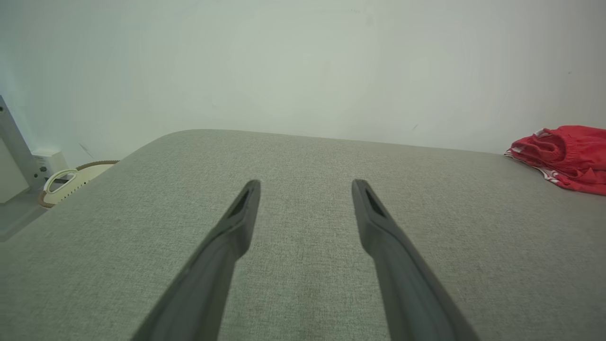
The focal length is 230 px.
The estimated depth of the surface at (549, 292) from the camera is 194 millimetres.
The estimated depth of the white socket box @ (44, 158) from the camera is 696 millimetres.
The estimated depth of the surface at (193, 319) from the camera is 54 millimetres.
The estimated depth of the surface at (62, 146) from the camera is 710 millimetres.
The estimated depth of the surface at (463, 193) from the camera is 311 millimetres.
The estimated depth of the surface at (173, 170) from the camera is 335 millimetres.
